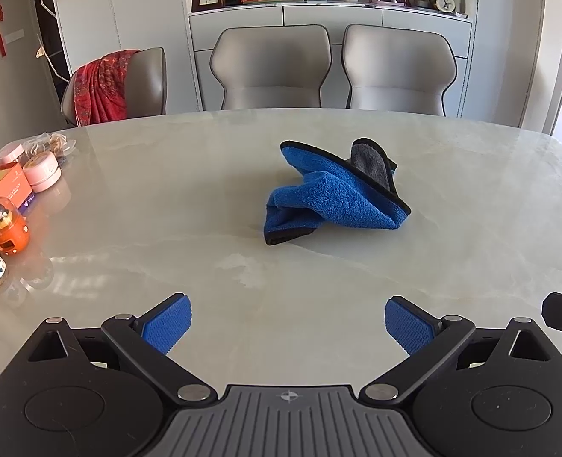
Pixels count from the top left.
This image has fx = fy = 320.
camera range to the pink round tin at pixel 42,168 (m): 0.502
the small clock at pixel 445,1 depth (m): 1.031
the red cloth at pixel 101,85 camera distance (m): 0.957
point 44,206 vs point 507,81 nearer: point 44,206
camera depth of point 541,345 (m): 0.063
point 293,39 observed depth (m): 1.059
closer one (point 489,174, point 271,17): point 489,174
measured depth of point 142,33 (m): 1.215
